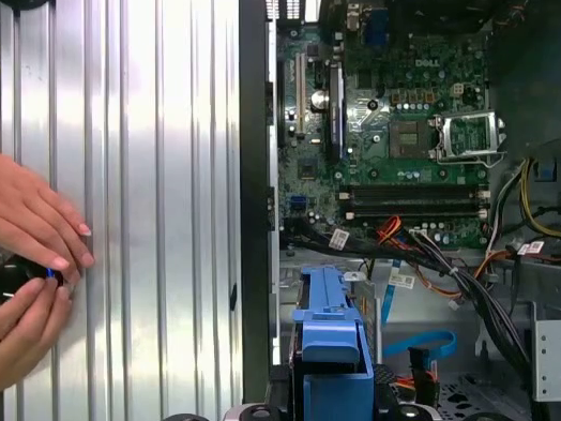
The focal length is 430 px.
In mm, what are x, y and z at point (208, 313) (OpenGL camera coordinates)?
(-80, -114, -472)

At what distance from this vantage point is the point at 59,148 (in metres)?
0.49

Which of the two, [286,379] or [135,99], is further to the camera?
[135,99]

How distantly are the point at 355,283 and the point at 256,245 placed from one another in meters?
0.08

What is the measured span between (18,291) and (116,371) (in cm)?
13.4

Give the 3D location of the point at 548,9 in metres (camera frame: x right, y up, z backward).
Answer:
(0.232, 0.174, -0.357)

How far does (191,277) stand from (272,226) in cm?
20.5

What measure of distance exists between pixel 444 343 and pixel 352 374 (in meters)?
0.20

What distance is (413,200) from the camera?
446mm

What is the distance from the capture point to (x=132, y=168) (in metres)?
0.48

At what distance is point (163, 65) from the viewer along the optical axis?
487mm

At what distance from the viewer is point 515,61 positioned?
0.41 meters

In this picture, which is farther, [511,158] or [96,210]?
[96,210]

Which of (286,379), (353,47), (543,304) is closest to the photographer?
(286,379)

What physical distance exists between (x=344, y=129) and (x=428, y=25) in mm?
139

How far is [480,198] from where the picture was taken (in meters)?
0.44

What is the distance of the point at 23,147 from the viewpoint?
488 mm

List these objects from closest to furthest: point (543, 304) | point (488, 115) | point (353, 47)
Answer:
point (543, 304) < point (488, 115) < point (353, 47)

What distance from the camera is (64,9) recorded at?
492mm

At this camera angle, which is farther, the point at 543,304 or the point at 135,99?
the point at 135,99

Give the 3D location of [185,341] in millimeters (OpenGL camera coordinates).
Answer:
(-105, -145, -473)

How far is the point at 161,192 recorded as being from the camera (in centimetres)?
48.1

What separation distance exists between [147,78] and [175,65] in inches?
1.35
